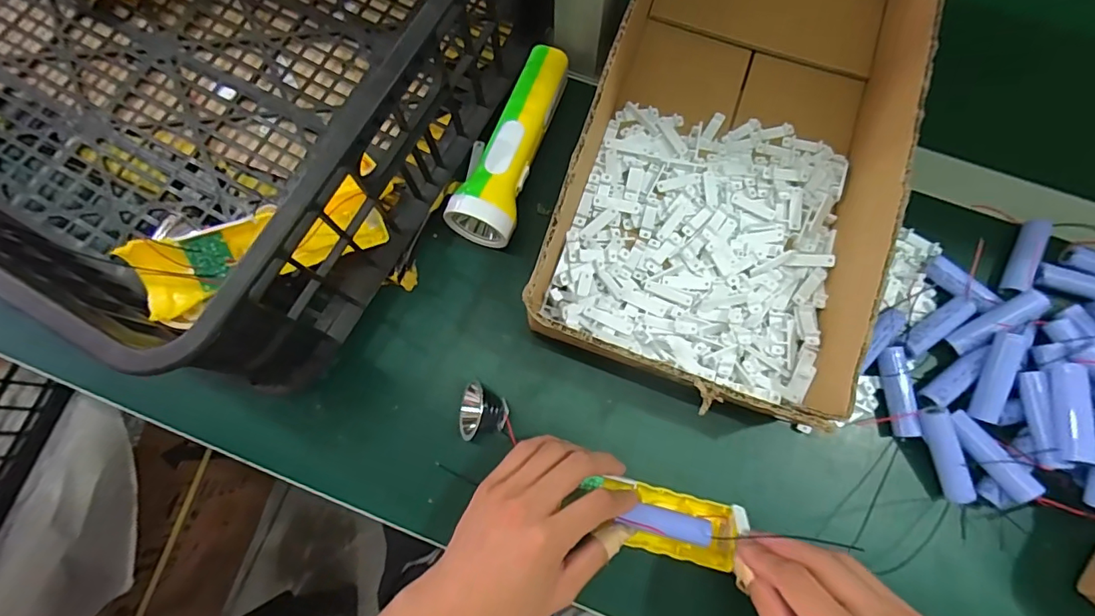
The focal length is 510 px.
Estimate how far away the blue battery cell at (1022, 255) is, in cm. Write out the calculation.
Opposite edges: (1039, 219), (1013, 291)
Real span ≈ 6.0 cm
Span in the image = √((1039 - 1013)² + (291 - 219)²) = 77 px
Distance = focal length · real span / span in the image = 510 · 6.0 / 77 = 39.7 cm
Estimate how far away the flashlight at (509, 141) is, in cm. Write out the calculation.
Opposite edges: (563, 50), (468, 240)
Real span ≈ 17.0 cm
Span in the image = √((563 - 468)² + (240 - 50)²) = 212 px
Distance = focal length · real span / span in the image = 510 · 17.0 / 212 = 40.9 cm
